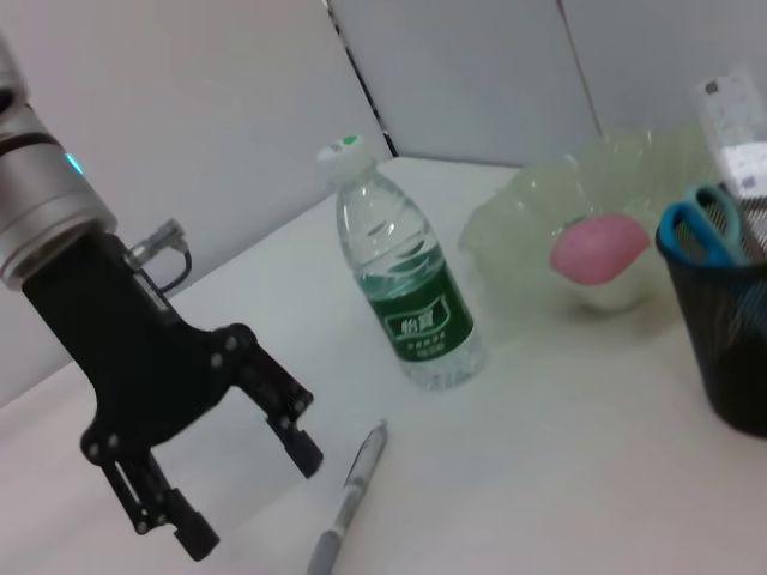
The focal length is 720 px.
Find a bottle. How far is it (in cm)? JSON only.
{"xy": [409, 291], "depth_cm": 45.3}
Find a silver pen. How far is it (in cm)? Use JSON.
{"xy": [350, 494], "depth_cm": 43.4}
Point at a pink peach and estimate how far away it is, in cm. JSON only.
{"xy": [598, 249], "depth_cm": 46.3}
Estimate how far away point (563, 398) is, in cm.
43.8
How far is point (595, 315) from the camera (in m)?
0.493
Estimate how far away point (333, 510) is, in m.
0.438
